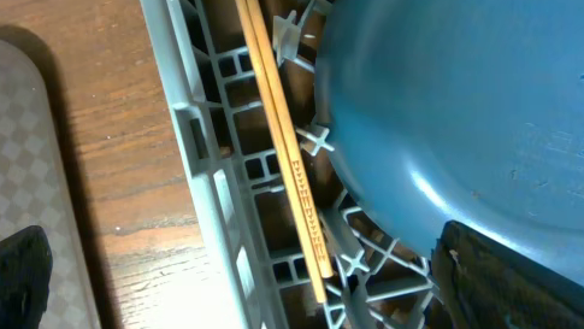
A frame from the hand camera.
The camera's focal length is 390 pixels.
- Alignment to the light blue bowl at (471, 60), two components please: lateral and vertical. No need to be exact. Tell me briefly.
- Roughly 94 millimetres right and 26 millimetres up.
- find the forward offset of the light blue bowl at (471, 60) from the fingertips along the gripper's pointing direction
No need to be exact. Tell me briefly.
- 80 millimetres forward.
